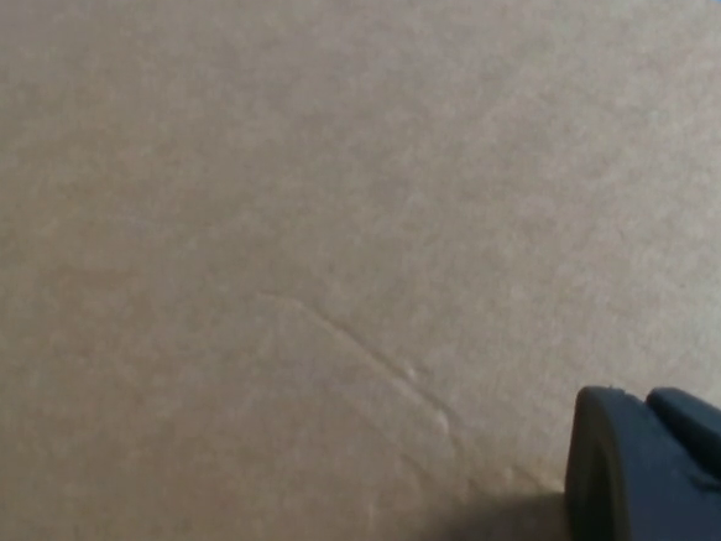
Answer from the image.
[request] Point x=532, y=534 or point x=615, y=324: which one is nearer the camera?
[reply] Point x=532, y=534
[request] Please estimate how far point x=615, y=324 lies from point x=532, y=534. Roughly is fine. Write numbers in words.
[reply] Two inches
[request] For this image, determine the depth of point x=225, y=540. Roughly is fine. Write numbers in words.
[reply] Five inches
